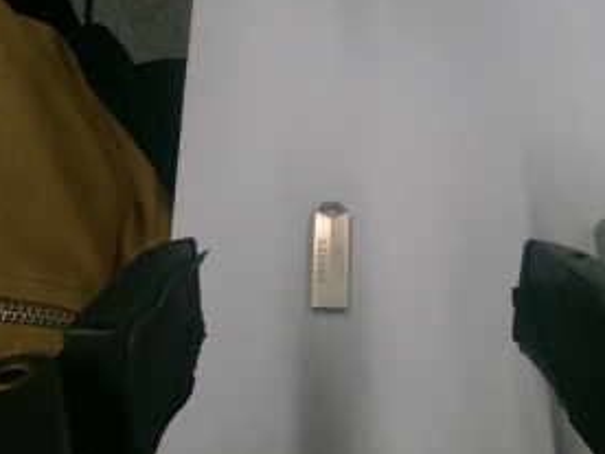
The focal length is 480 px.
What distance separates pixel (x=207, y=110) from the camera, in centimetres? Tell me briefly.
Depth: 18.6 cm.

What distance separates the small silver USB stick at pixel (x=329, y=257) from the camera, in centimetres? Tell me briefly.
Depth: 16.6 cm.

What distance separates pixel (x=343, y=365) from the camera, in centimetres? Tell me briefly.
Depth: 15.8 cm.

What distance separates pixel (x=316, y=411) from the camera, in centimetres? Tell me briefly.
Depth: 15.5 cm.

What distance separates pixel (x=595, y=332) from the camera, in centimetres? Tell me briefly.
Depth: 7.3 cm.

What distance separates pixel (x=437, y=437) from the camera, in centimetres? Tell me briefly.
Depth: 15.1 cm.

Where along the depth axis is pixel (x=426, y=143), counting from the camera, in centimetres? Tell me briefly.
Maybe 17.7 cm.

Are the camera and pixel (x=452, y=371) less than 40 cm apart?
Yes.

